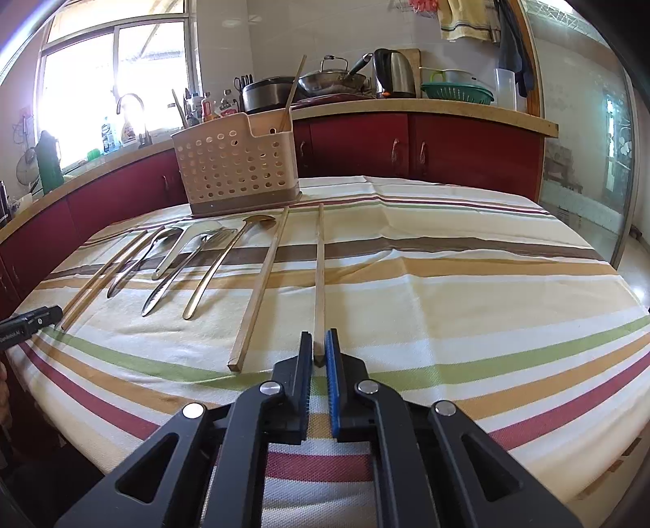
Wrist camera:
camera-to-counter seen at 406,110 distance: 0.513 meters
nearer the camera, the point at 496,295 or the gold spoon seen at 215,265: The point at 496,295
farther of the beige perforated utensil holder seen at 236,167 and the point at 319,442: The beige perforated utensil holder seen at 236,167
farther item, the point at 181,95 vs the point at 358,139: The point at 181,95
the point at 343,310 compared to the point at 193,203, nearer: The point at 343,310
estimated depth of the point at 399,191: 0.351 meters
